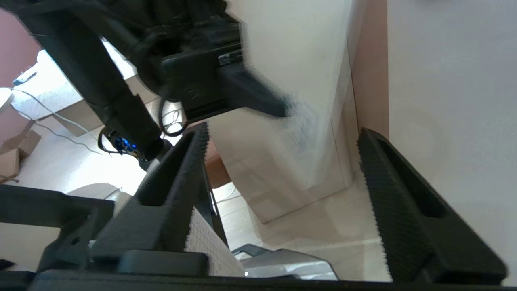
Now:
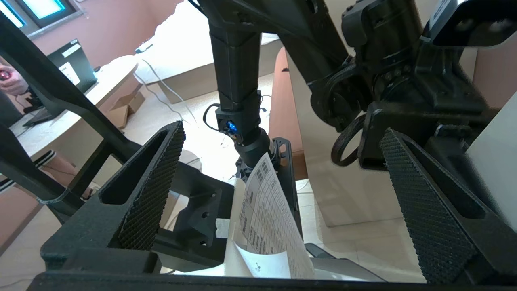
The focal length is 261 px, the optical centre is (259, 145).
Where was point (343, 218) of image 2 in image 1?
[275, 211]
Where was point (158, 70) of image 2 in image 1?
[46, 101]
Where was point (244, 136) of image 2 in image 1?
[144, 150]
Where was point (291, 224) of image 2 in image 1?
[203, 228]
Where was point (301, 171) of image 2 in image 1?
[222, 175]
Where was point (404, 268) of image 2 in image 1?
[336, 241]
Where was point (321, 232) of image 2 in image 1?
[258, 231]
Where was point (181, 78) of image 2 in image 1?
[79, 107]
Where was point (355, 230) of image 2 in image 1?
[289, 219]
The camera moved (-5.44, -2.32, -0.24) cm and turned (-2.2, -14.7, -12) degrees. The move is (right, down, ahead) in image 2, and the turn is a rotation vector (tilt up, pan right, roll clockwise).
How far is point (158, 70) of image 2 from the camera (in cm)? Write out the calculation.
Same point in image 1: (46, 101)
Lens distortion: small
With the camera's turn undone = (46, 101) rotated by (2.2, 14.7, 12) degrees = (150, 67)
Parallax in x = 150 - 158 = -8 px, too small to triangulate
Depth ≈ 214.4 cm
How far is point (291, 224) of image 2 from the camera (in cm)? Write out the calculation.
Same point in image 1: (203, 228)
Lens distortion: small
With the camera's turn undone = (203, 228) rotated by (2.2, 14.7, 12) degrees = (256, 209)
Parallax in x = 256 - 291 = -35 px
Pixels from centre = 256 - 259 = -3 px
Depth = (focal length × move right - pixels from centre × move ahead) / parallax = (261 × (-5.44) - (-3) × (-0.24)) / (-35) = (-1419.84 - 0.72) / (-35) = -1420.56 / (-35) = 40.6 cm
